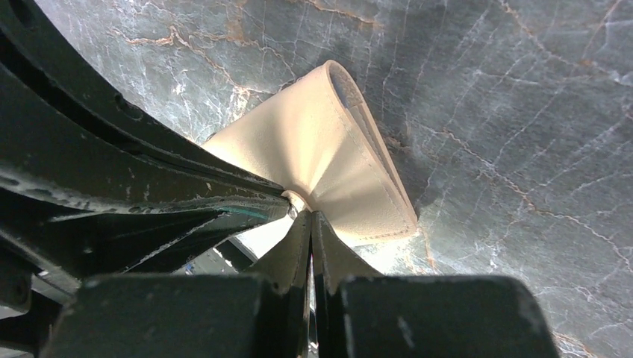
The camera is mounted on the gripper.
<question>I want to know how far the surface at (463, 100) is from the camera.</question>
<answer>around 107 mm</answer>
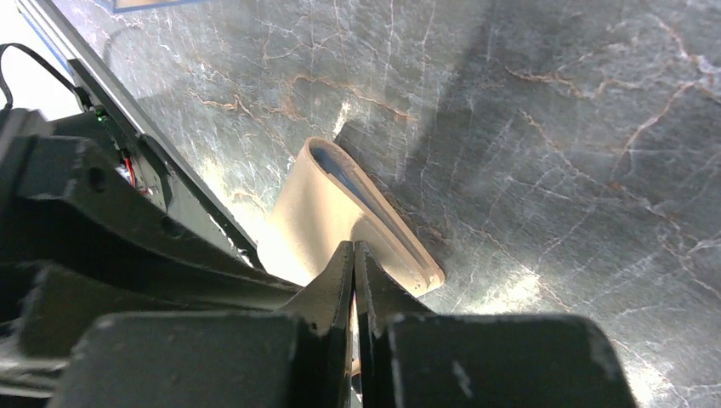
<question>I want to know how far the surface at (553, 191) is from the camera.</question>
<answer>around 99 mm</answer>
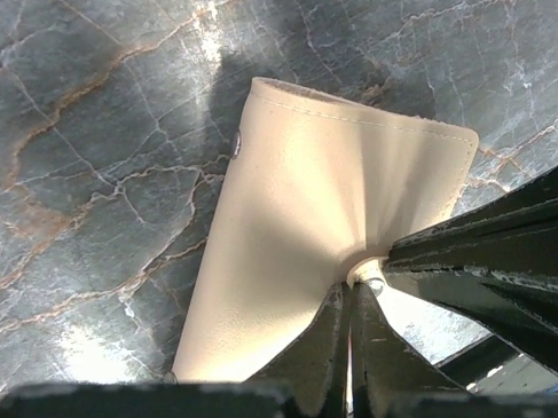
<question>I want to know how far the surface at (553, 214) is from the camera.</question>
<answer>around 95 mm</answer>
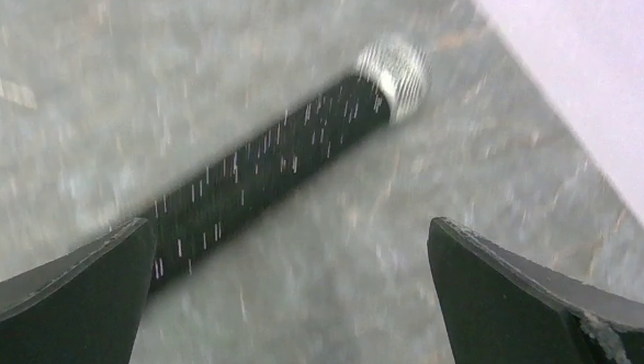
<question>I want to know how far the surface at (368, 87) is from the camera.</question>
<answer>around 271 mm</answer>
